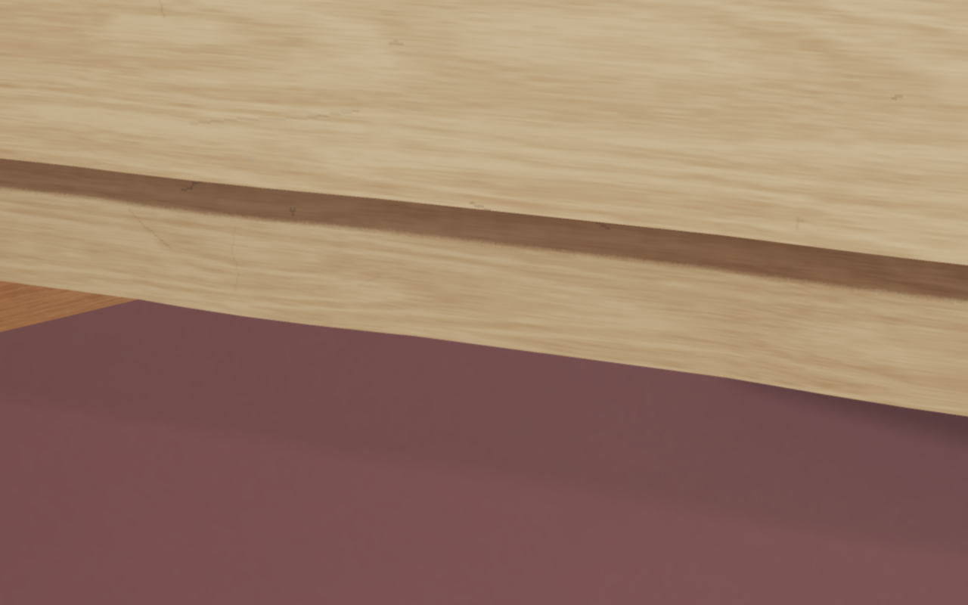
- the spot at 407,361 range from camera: 59.5 cm.
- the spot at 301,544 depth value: 44.1 cm.
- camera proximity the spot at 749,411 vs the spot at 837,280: The spot at 837,280.
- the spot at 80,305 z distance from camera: 314.0 cm.
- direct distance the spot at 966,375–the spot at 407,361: 35.8 cm.
